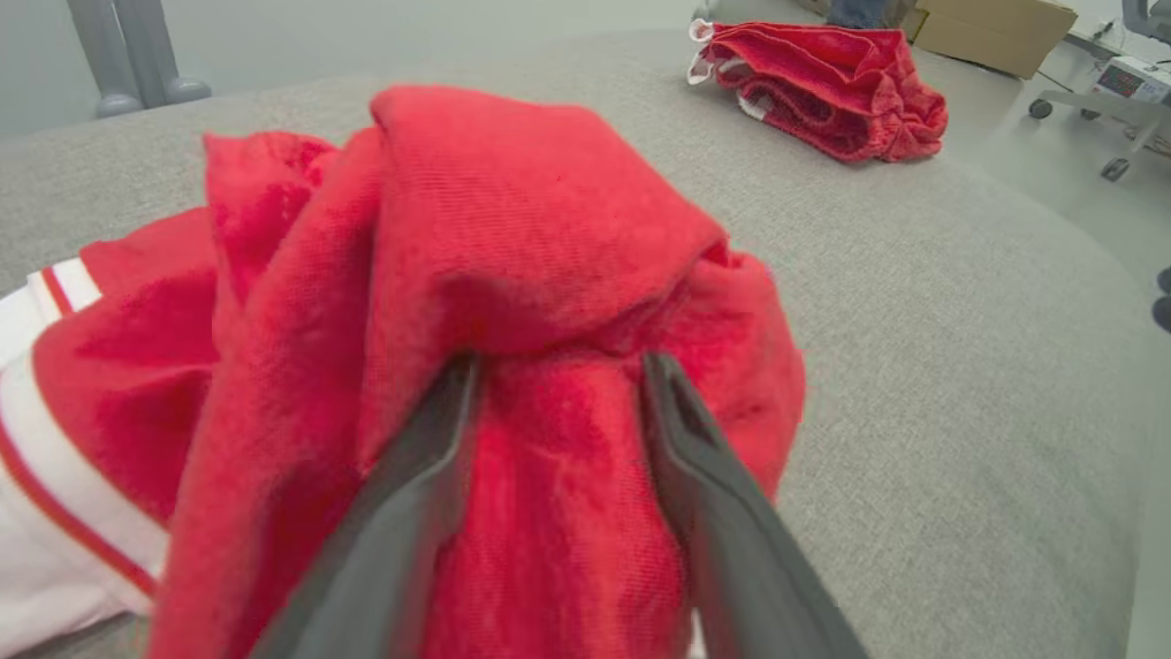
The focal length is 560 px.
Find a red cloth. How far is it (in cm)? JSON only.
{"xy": [822, 80], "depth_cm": 35.7}
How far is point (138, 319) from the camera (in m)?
0.122
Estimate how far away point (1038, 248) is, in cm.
36.9
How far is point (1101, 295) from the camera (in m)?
0.348
